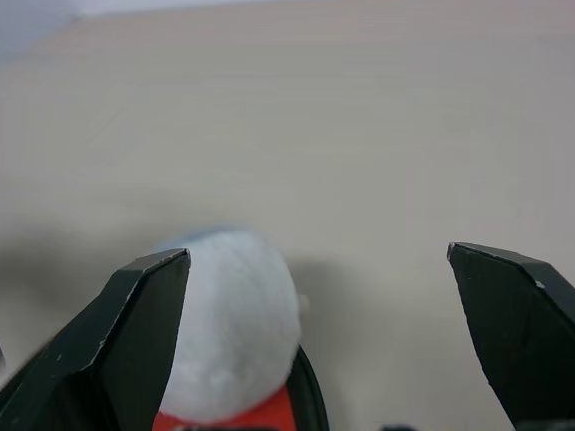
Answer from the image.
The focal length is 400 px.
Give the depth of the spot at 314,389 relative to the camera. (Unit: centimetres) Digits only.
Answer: 16.0
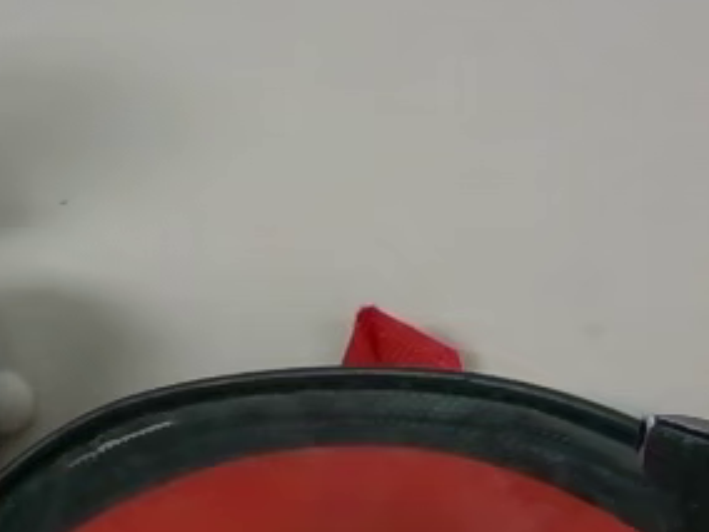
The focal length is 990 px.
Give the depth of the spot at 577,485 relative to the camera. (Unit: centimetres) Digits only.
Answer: 16.2
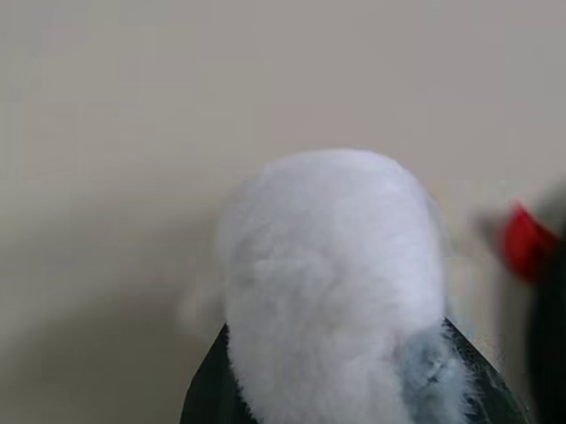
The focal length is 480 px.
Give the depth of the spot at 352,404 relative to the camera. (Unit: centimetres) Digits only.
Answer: 5.9
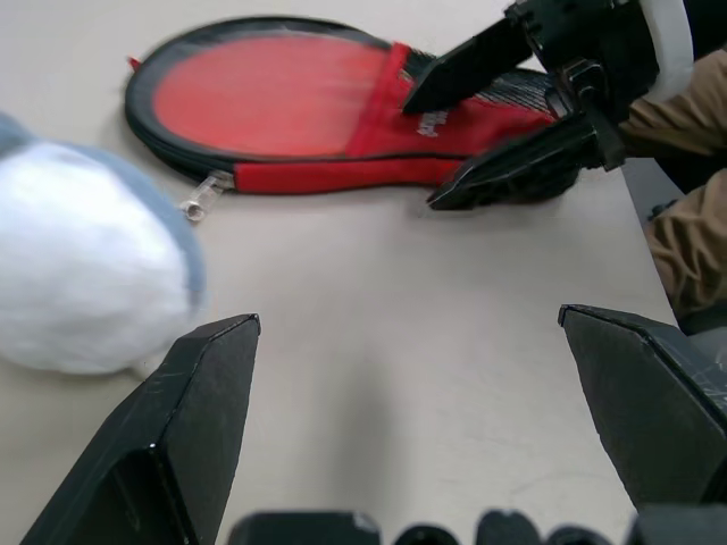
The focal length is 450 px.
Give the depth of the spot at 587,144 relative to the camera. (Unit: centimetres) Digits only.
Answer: 17.8
